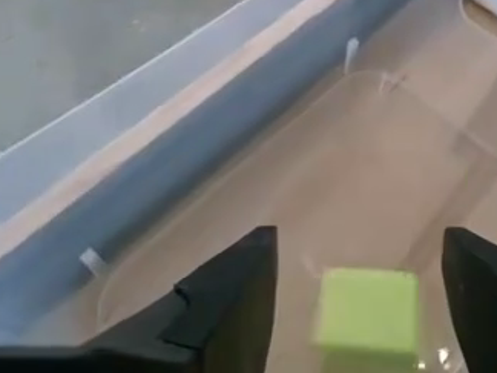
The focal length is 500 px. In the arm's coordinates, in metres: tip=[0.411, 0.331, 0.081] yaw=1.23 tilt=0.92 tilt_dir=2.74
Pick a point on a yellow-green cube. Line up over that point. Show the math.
Yellow-green cube: at (367, 315)
Going straight down, the gripper lands at: (343, 324)
Error right in the picture ≈ 0.008 m
Error up in the picture ≈ 0.003 m
Picture right, in the arm's axes = (cos(yaw), sin(yaw)) = (cos(1.23), sin(1.23)) = (0.334, 0.942)
Picture up, in the arm's axes = (-sin(yaw), cos(yaw)) = (-0.942, 0.334)
Move = error right · picture right + error up · picture up = 0.008 · (0.334, 0.942) + 0.003 · (-0.942, 0.334) = (0.000, 0.009) m
Goal = tip + move = (0.411, 0.331) + (0.000, 0.009) = (0.411, 0.340) m
Distance to move = √(0.000² + 0.009²) = 0.009 m
Already lined up (within 0.02 m)? 0.009 < 0.02, so yes
